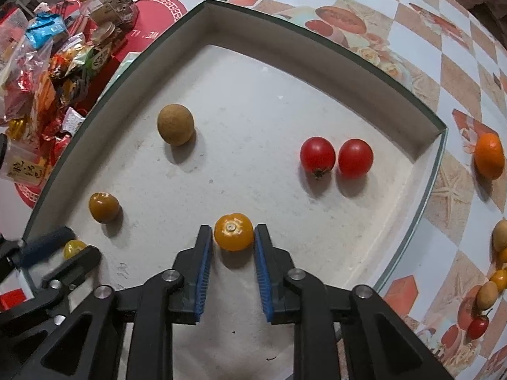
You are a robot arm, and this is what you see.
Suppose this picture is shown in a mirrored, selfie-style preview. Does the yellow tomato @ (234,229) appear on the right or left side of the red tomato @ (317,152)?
right

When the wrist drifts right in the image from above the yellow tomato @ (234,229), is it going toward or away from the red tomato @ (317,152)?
toward

